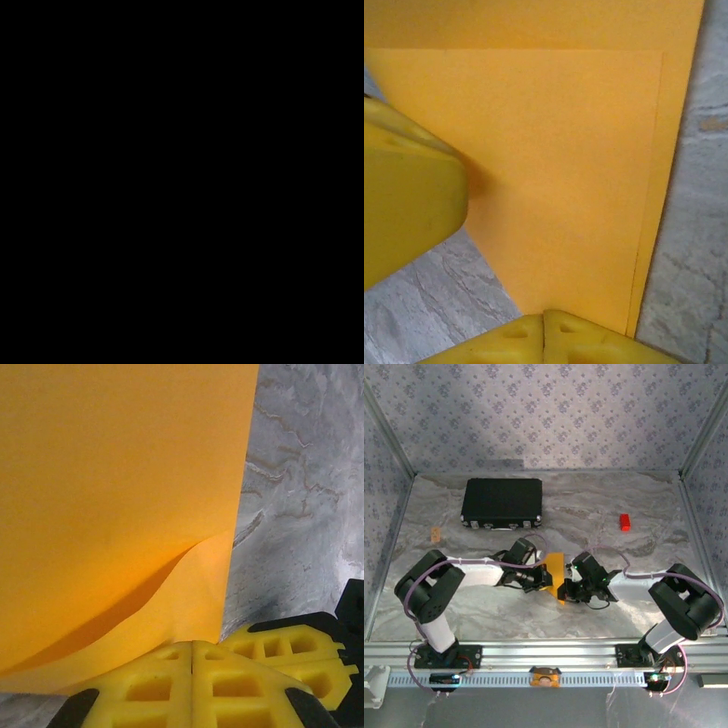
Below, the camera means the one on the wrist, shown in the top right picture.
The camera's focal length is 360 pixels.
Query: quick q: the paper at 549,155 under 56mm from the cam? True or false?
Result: false
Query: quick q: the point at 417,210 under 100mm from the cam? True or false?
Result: true
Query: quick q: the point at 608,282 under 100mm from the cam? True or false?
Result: true
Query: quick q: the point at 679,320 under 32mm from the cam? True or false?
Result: false
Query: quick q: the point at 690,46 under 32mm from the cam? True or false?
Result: false
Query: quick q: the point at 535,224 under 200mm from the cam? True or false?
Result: true
